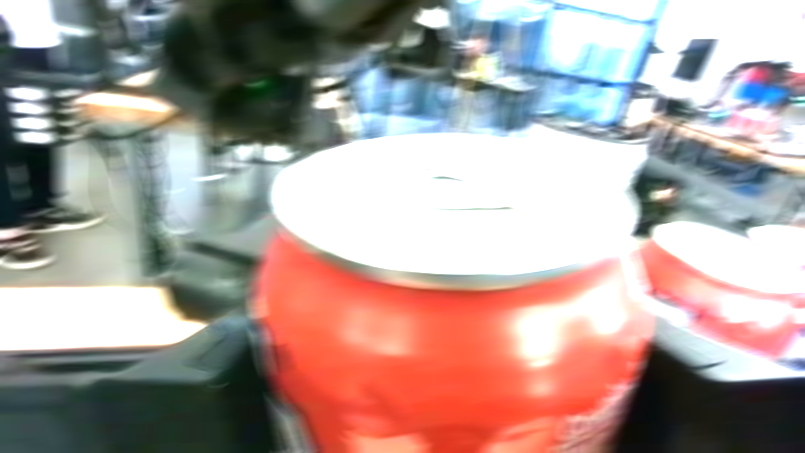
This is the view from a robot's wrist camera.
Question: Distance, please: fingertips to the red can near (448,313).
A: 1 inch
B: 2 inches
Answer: B

